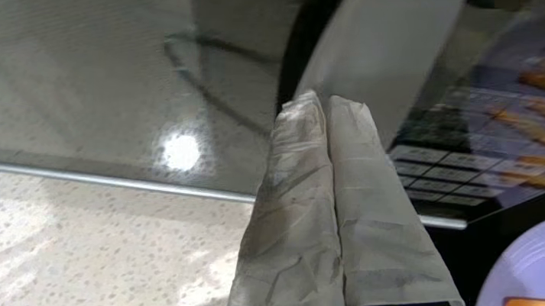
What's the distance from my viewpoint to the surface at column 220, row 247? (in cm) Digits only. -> 35
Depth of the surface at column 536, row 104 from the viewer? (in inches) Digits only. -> 6
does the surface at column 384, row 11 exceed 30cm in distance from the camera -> No
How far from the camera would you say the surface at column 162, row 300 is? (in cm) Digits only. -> 33
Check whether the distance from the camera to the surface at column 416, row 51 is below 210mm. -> Yes
